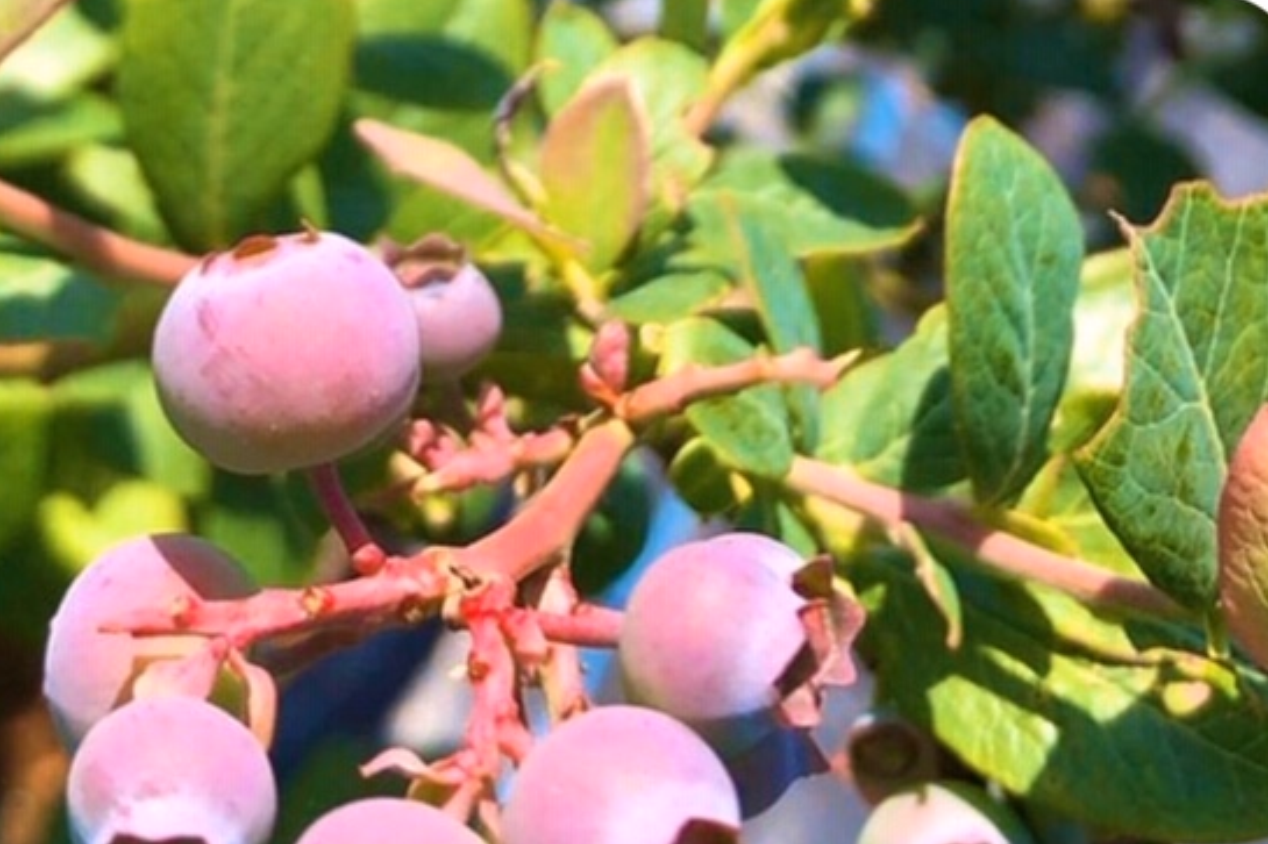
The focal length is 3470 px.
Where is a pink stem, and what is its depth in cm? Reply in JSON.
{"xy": [345, 519], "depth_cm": 20.1}
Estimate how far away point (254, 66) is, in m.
0.246
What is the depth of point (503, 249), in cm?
25.9
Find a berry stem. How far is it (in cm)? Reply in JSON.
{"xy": [978, 540], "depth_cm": 22.2}
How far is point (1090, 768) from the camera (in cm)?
21.7
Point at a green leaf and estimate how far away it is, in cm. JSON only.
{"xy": [1010, 303], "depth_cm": 21.9}
